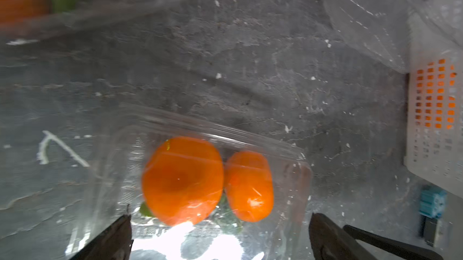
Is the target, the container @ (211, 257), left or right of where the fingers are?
Pretty sure it's left.
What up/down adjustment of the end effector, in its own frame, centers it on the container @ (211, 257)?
Go 0.132 meters down.
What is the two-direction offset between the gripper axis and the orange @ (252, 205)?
Move 0.028 meters right and 0.047 meters down.
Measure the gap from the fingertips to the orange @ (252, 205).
It measures 0.078 meters.
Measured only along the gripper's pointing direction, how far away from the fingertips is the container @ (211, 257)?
0.060 meters in the pointing direction.
